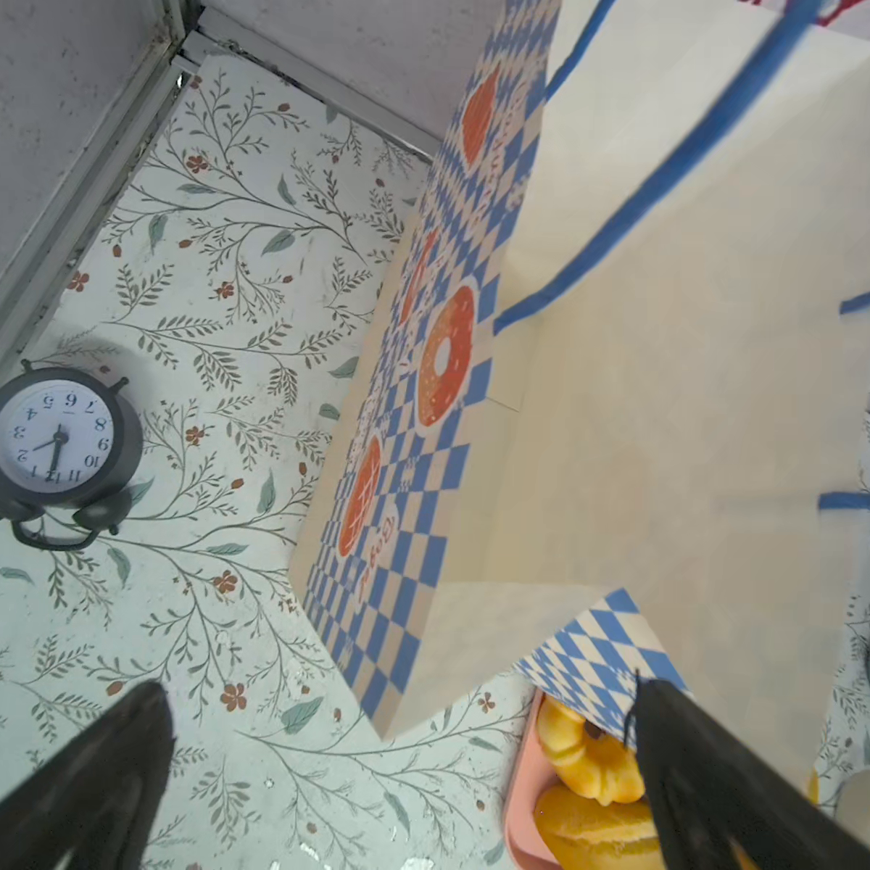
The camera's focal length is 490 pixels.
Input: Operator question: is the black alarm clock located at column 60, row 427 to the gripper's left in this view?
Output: Yes
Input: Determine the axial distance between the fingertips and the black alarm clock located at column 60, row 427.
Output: ~23.5 cm
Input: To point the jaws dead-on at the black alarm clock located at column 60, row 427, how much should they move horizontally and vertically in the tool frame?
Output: Left 22.8 cm, down 5.6 cm
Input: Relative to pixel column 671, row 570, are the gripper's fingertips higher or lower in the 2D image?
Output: Lower
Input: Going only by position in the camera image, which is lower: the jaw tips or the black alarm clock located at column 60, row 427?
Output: The jaw tips
